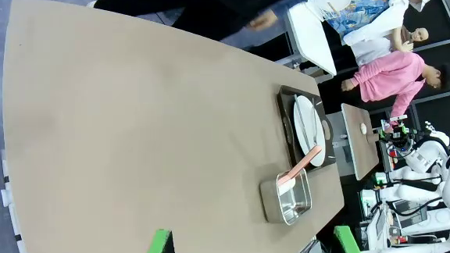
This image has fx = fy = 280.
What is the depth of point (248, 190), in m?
0.65
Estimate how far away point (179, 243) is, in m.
0.45
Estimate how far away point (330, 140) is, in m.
1.16
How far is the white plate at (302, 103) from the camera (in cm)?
98.4
